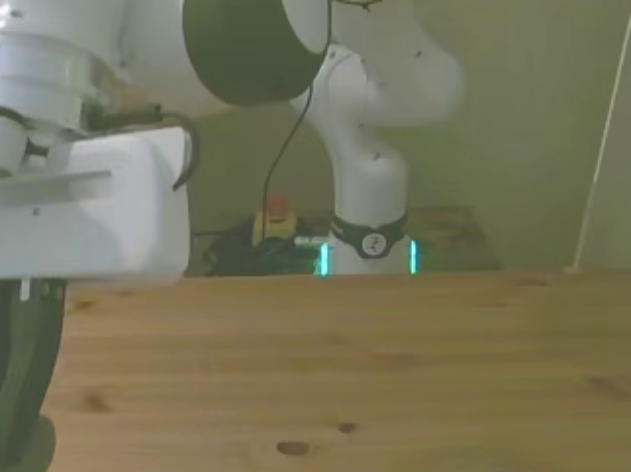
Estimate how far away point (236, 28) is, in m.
0.417
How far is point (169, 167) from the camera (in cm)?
37.5
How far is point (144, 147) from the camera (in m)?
0.373
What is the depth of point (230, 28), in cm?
41.7
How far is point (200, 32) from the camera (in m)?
0.430
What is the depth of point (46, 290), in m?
0.397
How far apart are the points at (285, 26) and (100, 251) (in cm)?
16.6
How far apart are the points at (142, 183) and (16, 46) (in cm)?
10.1
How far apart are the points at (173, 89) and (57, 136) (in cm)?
10.0
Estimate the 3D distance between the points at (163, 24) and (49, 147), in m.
0.109
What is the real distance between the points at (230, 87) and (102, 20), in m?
0.081
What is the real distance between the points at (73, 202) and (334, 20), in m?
0.200
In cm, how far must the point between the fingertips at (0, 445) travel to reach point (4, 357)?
4.8
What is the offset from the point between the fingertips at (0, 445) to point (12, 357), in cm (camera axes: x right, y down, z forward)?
0.9, -4.7, -0.9
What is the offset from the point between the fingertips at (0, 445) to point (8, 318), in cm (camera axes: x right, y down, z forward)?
0.5, -6.8, -0.4
